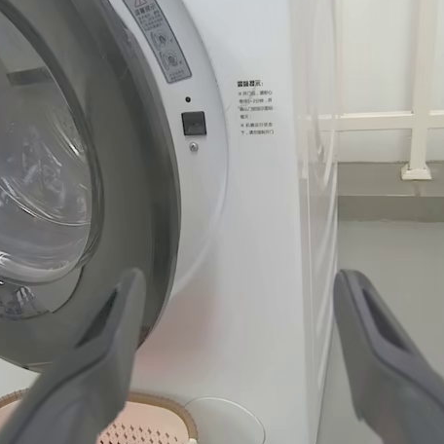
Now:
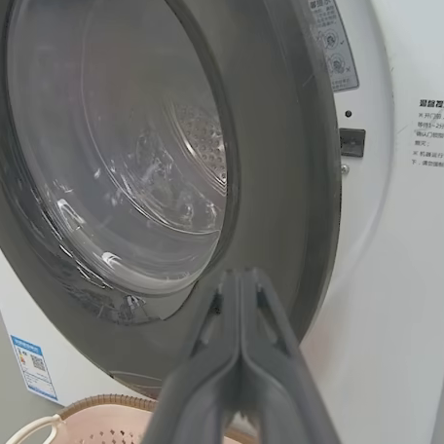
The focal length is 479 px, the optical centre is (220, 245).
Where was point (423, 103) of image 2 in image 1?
[240, 84]
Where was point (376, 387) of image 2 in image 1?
[254, 328]
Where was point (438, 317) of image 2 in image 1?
[288, 259]
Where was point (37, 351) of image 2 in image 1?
out of view
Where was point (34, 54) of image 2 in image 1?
out of view
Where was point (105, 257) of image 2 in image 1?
out of view
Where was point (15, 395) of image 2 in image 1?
out of view
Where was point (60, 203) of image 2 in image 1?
out of view
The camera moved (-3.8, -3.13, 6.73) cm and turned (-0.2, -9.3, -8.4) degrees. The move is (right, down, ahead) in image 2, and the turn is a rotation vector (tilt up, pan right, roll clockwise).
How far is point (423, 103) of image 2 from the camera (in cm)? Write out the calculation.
Same point in image 1: (240, 84)
Lens distortion: small
Without the rotation = (240, 84) rotated by (0.2, 9.3, 8.4) degrees = (343, 89)
Disparity in x = 343 - 423 = -80 px
Pixels from centre = 343 - 220 = 123 px
Depth = (focal length · move right - pixels from centre · move ahead) / disparity = (479 · (-3.8) - 123 · 6.73) / (-80) = (-1820.2 - 827.79) / (-80) = -2647.99 / (-80) = 33.1 cm
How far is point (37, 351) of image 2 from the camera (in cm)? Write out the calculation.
Same point in image 1: out of view, so can't triangulate
Depth by eye ≈ 71.7 cm
